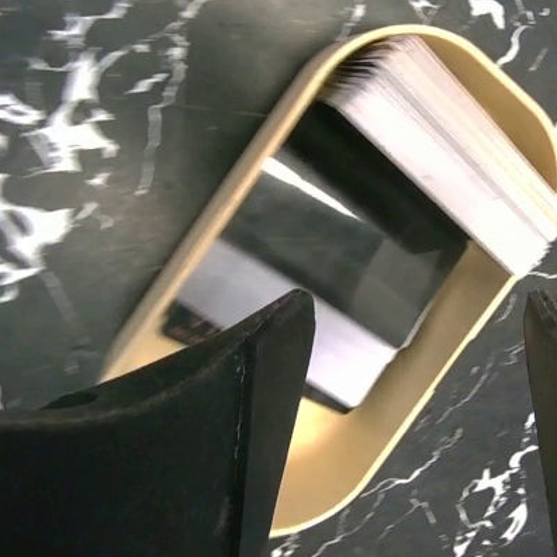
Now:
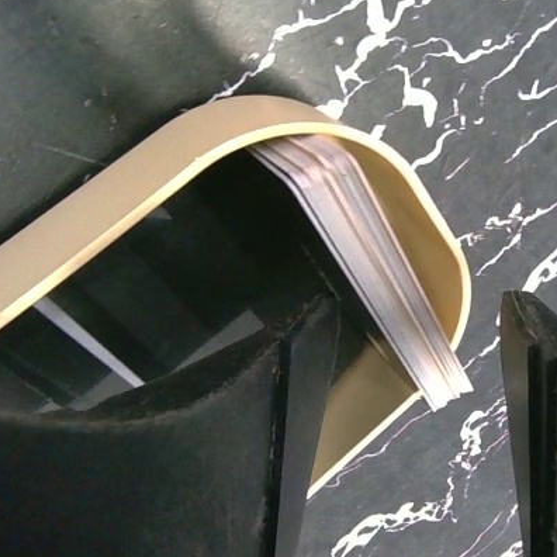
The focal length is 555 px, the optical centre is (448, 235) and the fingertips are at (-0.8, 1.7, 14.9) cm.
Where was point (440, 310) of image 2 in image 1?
[541, 166]
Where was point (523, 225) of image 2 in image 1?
out of view
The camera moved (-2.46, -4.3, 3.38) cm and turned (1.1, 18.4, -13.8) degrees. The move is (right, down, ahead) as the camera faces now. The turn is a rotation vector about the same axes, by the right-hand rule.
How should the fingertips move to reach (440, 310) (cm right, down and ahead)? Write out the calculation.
In image 1: (541, 166)
Lens distortion: small
Corrected for the turn = (541, 166) rotated by (-1.1, -18.4, 13.8) degrees = (375, 180)
Shift in y = 180 - 310 = -130 px
Pixels from centre = 180 - 235 = -55 px
Depth = (focal length × move down - pixels from centre × move ahead) / shift = (555 × (-4.3) - (-55) × 3.38) / (-130) = (-2386.5 - (-185.9)) / (-130) = -2200.6 / (-130) = 16.9 cm
Right of the camera = (x - centre x) × depth / focal length = (440 - 448) × 16.9 / 555 = -0.2 cm
Down from the camera = (y - centre y) × depth / focal length = (310 - 235) × 16.9 / 555 = 2.3 cm
Offset = (right, down, depth) - fingertips = (-0.2, 2.3, 16.9) - (-0.8, 1.7, 14.9) = (0.6, 0.6, 2.0) cm
Between the fingers? no
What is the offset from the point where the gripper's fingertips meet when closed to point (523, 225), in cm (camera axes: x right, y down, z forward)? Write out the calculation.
In image 1: out of view, so can't triangulate
Estimated depth ≈ 23.4 cm
Right of the camera = (x - centre x) × depth / focal length = (523 - 448) × 23.4 / 555 = 3.2 cm
Down from the camera = (y - centre y) × depth / focal length = (225 - 235) × 23.4 / 555 = -0.4 cm
Offset = (right, down, depth) - fingertips = (3.2, -0.4, 23.4) - (-0.8, 1.7, 14.9) = (4.0, -2.1, 8.5) cm
Between the fingers? no
